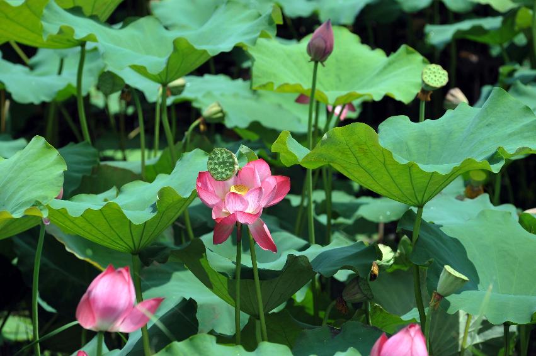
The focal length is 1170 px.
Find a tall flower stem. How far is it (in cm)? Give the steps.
Pixel: (310, 189)
Edges: (314, 63), (314, 319)
Span in pixels = 319 - 63 = 256 px
Real span ≈ 74.3 cm
Distance from the camera = focal length * real span / span in pixels = 1170 * 74.3 / 256 = 339.6 cm
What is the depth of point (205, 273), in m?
2.825
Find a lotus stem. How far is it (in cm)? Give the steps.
Pixel: (417, 272)
Edges: (417, 207), (424, 329)
Span in pixels = sqrt((424 - 417)^2 + (329 - 207)^2) = 122 px
Real span ≈ 29.4 cm
Distance from the camera = focal length * real span / span in pixels = 1170 * 29.4 / 122 = 282.0 cm
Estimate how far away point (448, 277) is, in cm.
248.6
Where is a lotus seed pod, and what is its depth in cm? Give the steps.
Pixel: (222, 164)
Edges: (216, 148), (227, 180)
Span in pixels = sqrt((227 - 216)^2 + (180 - 148)^2) = 34 px
Real span ≈ 7.2 cm
Distance from the camera = focal length * real span / span in pixels = 1170 * 7.2 / 34 = 247.8 cm
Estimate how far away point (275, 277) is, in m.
2.768
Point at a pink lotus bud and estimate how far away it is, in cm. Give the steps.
Pixel: (114, 304)
Edges: (78, 303), (159, 305)
Span in pixels = sqrt((159 - 78)^2 + (305 - 303)^2) = 81 px
Real span ≈ 15.5 cm
Distance from the camera = focal length * real span / span in pixels = 1170 * 15.5 / 81 = 223.9 cm
